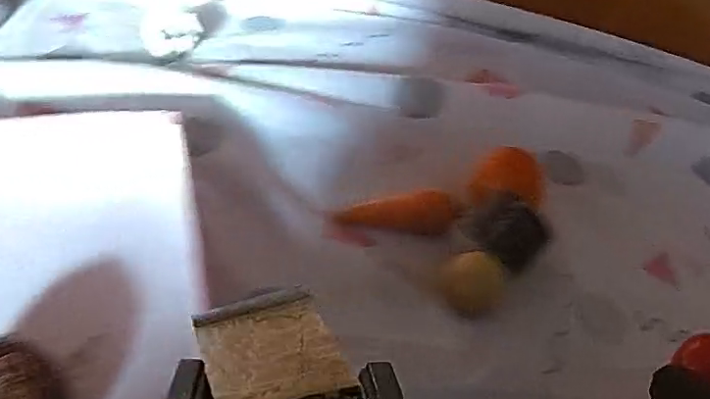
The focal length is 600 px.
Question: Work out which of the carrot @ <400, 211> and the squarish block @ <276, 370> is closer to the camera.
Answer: The squarish block is nearer the lens.

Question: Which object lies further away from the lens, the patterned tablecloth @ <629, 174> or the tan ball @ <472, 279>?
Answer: I think the patterned tablecloth.

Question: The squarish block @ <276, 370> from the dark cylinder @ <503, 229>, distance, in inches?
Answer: It's about 6.6 in.

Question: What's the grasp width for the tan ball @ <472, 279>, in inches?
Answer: Maybe 1.1 in.

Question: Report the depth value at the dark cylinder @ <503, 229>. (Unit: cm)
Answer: About 24.6 cm from the camera.

